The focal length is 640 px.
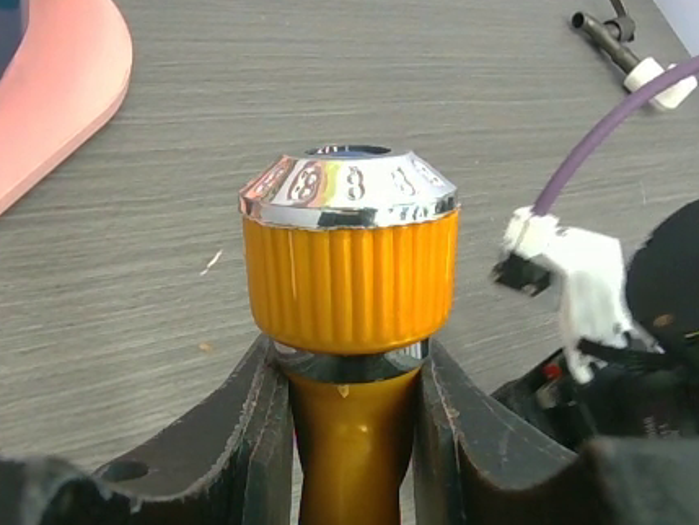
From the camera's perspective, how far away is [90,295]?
36.7 centimetres

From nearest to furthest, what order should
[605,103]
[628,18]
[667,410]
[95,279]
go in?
1. [667,410]
2. [95,279]
3. [605,103]
4. [628,18]

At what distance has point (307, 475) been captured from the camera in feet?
0.383

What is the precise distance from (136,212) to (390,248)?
1.095ft

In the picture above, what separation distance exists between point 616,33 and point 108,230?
1.935ft

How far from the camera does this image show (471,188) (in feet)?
1.722

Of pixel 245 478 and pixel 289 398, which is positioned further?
pixel 289 398

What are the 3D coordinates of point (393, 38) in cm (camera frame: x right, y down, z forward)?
(4.0, -20.4, 58.4)

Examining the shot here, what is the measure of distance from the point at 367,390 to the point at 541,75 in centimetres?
60.3

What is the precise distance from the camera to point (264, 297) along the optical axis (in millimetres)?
108

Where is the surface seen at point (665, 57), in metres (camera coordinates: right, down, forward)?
(0.383, -0.248, 0.763)

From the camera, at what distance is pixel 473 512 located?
0.211ft

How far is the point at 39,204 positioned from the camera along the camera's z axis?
0.382m

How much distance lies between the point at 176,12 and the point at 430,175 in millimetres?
454

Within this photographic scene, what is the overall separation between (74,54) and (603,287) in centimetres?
34.6

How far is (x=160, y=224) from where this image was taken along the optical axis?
405 millimetres

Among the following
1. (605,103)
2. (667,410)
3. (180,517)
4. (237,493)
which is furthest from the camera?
(605,103)

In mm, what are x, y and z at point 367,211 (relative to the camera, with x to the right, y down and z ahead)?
(3, -8, 98)

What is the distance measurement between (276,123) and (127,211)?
13.7 centimetres

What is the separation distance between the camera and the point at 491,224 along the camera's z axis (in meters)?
0.514

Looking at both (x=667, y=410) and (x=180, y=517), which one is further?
(x=667, y=410)

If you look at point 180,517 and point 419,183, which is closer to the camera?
point 180,517

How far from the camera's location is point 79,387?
34.0 centimetres
